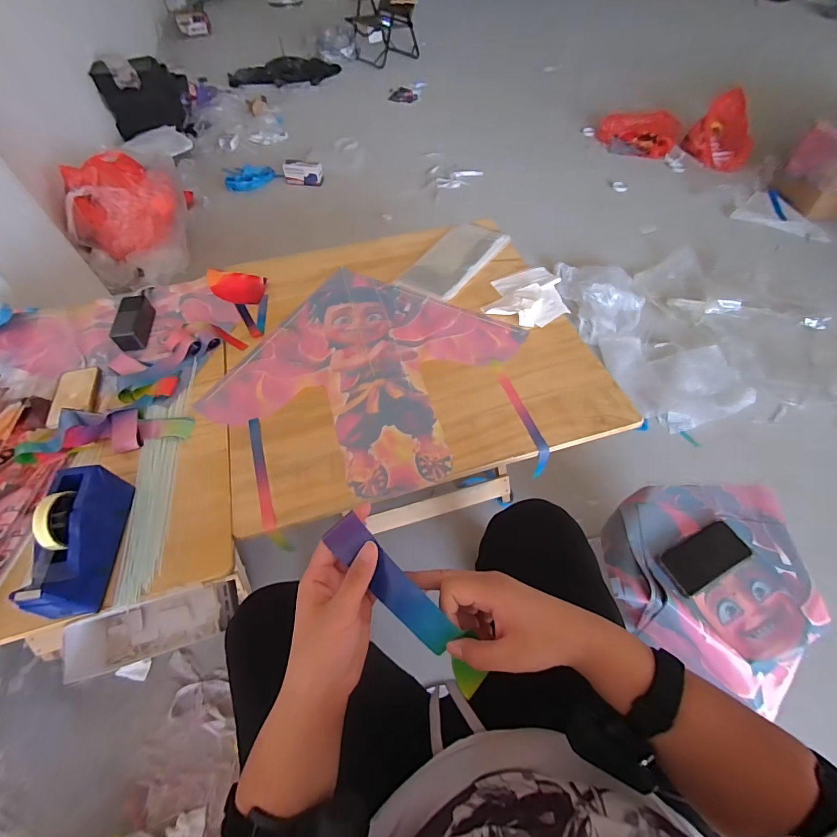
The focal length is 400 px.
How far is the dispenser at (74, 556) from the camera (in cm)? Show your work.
Opposite edges: (102, 466), (46, 619)
Real size ≈ 24.5 cm
Size in the image = sqrt((102 - 46)^2 + (619 - 466)^2) = 163 px
Distance from the camera = focal length * real size / size in the image = 400 * 24.5 / 163 = 60.1 cm
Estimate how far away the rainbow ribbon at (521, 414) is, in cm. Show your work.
Opposite edges: (499, 366), (539, 476)
Real size ≈ 24.6 cm
Size in the image = sqrt((539 - 499)^2 + (476 - 366)^2) = 117 px
Distance from the camera = focal length * real size / size in the image = 400 * 24.6 / 117 = 84.1 cm
